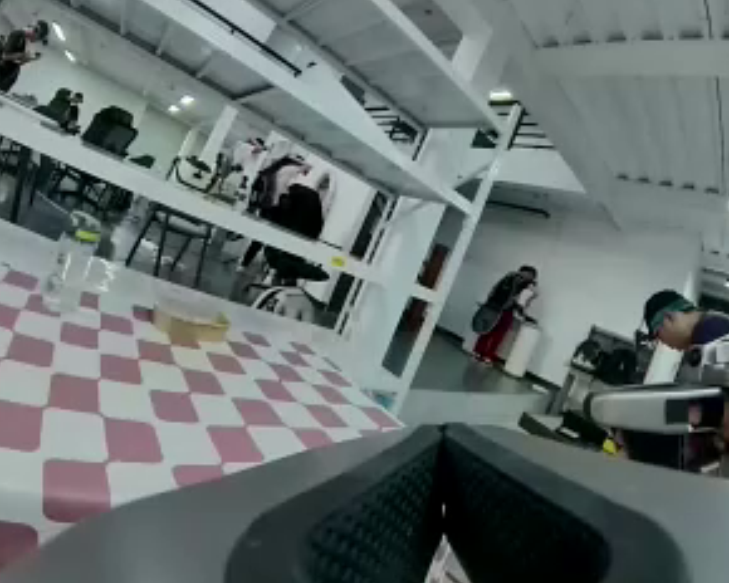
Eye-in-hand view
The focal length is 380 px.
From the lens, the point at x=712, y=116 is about 1737 mm away.
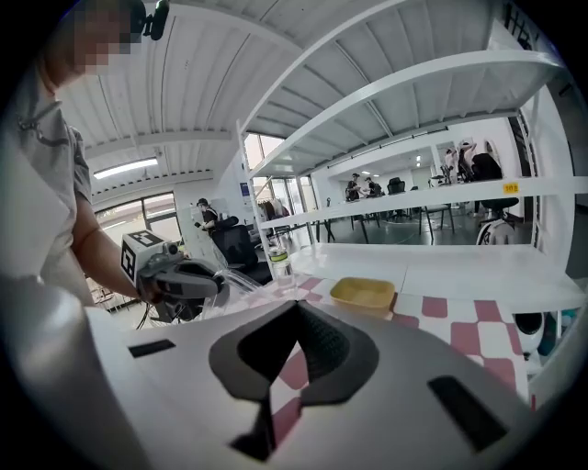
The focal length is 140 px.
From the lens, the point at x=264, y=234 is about 1122 mm away.
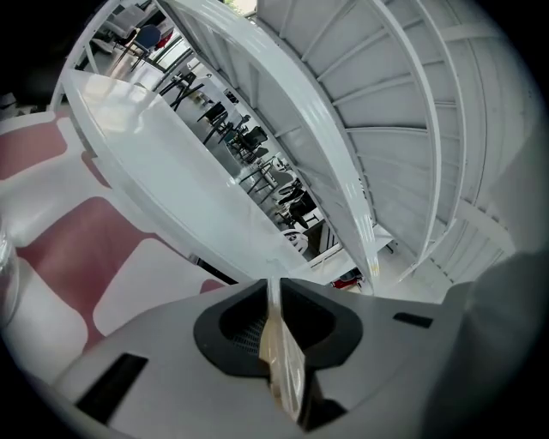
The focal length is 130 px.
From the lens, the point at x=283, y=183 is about 2096 mm away.
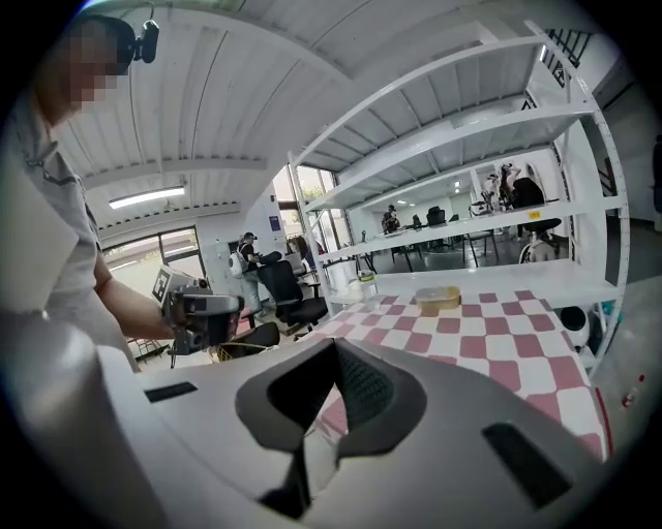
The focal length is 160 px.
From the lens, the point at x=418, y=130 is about 961 mm away.
